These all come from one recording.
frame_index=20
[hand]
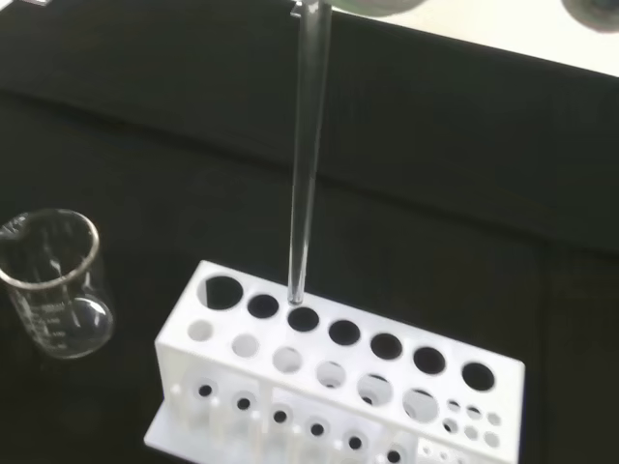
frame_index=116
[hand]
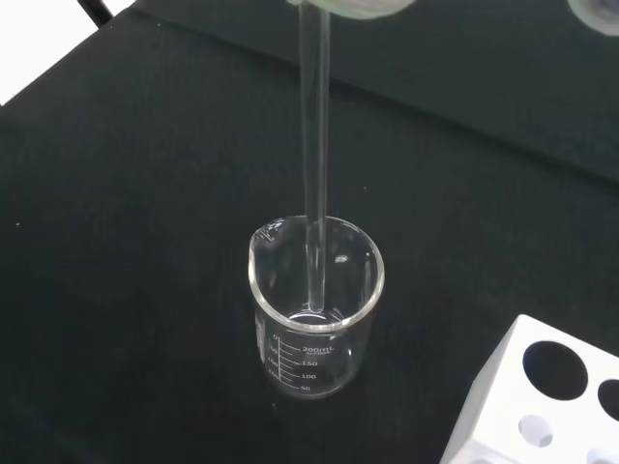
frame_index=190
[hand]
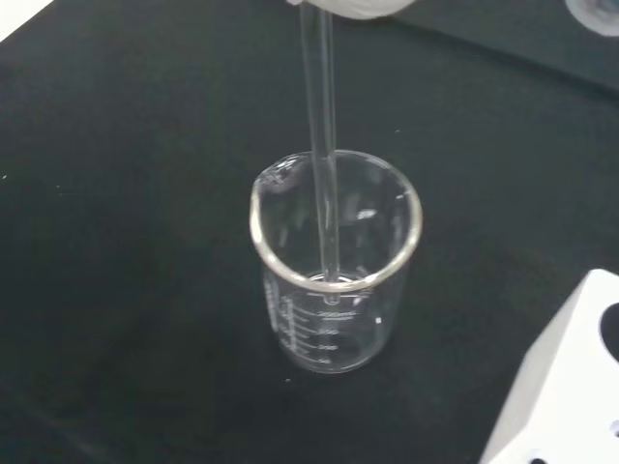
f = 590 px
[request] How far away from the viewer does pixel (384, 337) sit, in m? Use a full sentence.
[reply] The depth of pixel (384, 337) is 0.291m.
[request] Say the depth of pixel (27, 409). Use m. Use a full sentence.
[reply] As far as I can tell, pixel (27, 409) is 0.292m from the camera.
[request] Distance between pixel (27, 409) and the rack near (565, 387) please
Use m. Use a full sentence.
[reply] Measured in 3D, the distance from pixel (27, 409) to the rack near (565, 387) is 0.245m.
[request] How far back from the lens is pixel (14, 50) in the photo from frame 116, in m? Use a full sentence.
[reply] Looking through the camera, pixel (14, 50) in the photo from frame 116 is about 0.534m away.
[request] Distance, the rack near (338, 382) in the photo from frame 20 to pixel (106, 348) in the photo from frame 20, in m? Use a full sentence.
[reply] distance from the rack near (338, 382) in the photo from frame 20 to pixel (106, 348) in the photo from frame 20 is roughly 0.197m
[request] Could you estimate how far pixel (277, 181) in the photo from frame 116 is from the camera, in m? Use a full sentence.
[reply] Looking through the camera, pixel (277, 181) in the photo from frame 116 is about 0.456m away.
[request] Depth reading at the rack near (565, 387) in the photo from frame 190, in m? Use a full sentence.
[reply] The z-distance from the camera to the rack near (565, 387) in the photo from frame 190 is 0.208m.
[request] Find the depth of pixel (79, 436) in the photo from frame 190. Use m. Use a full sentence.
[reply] Looking through the camera, pixel (79, 436) in the photo from frame 190 is about 0.285m away.
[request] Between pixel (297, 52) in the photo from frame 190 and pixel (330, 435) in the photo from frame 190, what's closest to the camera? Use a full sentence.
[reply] Between pixel (297, 52) in the photo from frame 190 and pixel (330, 435) in the photo from frame 190, the one more in the foreground is pixel (330, 435) in the photo from frame 190.
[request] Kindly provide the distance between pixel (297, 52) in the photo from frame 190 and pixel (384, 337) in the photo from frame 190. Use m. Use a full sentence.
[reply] Taking depth into account, pixel (297, 52) in the photo from frame 190 and pixel (384, 337) in the photo from frame 190 are 0.240m apart.
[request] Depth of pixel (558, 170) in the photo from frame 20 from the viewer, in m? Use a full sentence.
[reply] Pixel (558, 170) in the photo from frame 20 has a depth from the camera of 0.670m.
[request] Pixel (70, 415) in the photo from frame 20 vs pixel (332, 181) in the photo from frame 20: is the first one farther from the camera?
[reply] no
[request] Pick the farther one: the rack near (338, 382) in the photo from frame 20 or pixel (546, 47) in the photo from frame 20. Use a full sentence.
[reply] Of the rack near (338, 382) in the photo from frame 20 and pixel (546, 47) in the photo from frame 20, the more distant from the viewpoint is pixel (546, 47) in the photo from frame 20.
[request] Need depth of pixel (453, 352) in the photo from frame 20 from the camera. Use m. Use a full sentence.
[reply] Relative to the camera, pixel (453, 352) in the photo from frame 20 sits at a depth of 0.397m.
